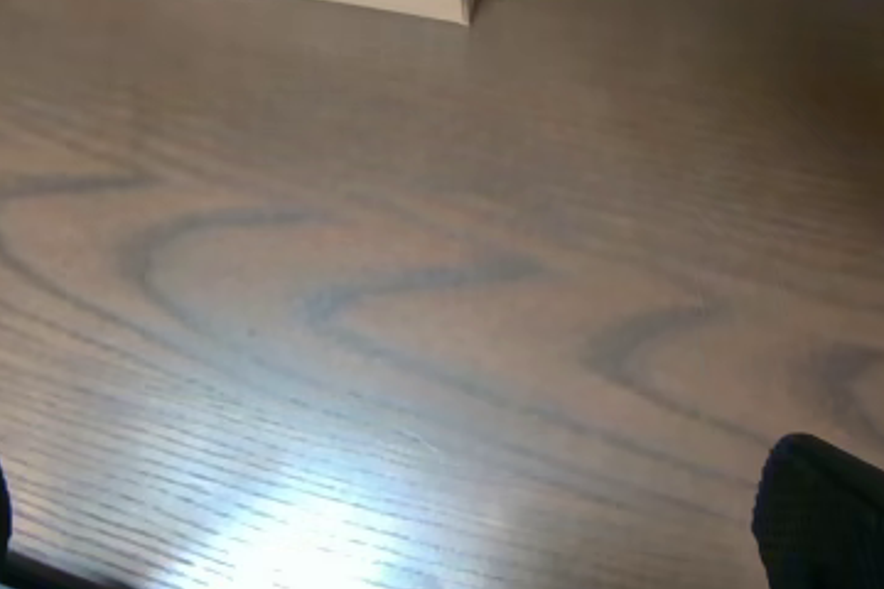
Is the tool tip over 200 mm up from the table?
Yep.

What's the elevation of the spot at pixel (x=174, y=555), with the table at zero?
0 mm.

